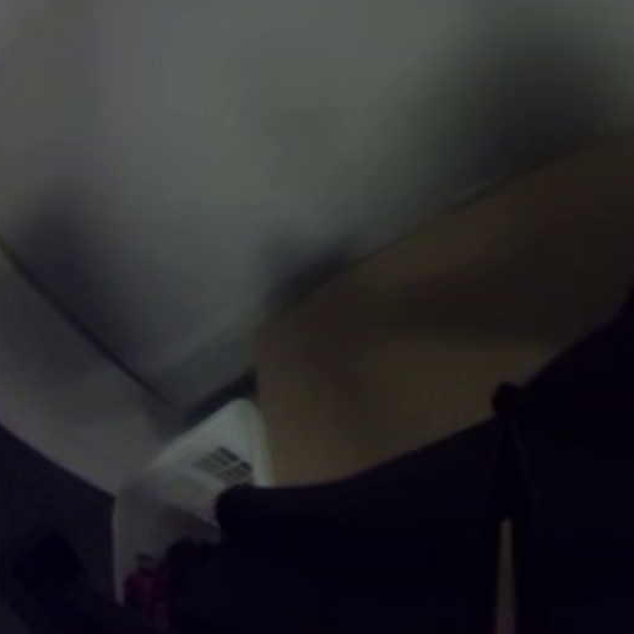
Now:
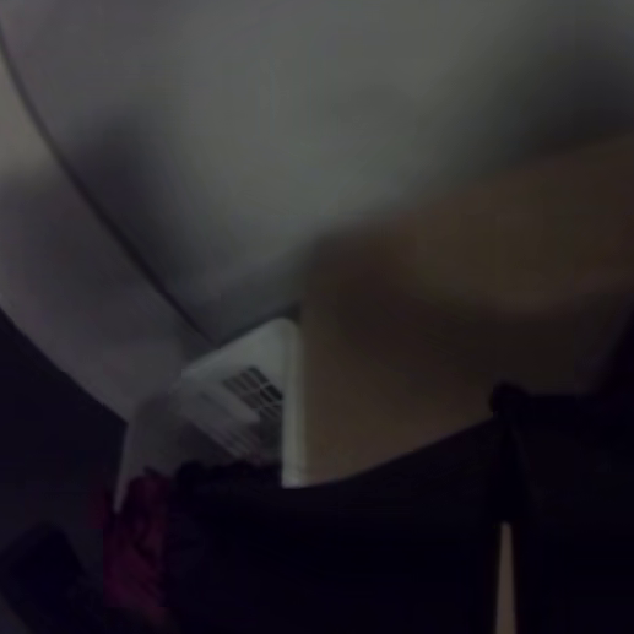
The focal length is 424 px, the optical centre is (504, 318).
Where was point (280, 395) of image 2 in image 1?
[251, 467]
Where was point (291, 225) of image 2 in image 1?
[237, 288]
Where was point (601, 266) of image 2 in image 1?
[558, 315]
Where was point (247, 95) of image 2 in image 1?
[171, 162]
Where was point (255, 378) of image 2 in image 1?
[225, 457]
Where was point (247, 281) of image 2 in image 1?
[203, 349]
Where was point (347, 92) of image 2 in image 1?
[273, 146]
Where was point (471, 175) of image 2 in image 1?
[413, 213]
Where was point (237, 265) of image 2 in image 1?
[191, 334]
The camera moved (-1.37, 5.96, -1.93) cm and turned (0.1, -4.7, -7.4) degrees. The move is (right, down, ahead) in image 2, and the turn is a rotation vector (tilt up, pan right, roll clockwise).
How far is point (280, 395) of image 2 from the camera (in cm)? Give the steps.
In image 1: (251, 467)
Lens distortion: too large to triangulate
Depth by eye: about 56.1 cm
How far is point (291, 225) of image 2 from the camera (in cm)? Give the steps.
In image 1: (237, 288)
Lens distortion: too large to triangulate
Depth by eye: about 65.2 cm
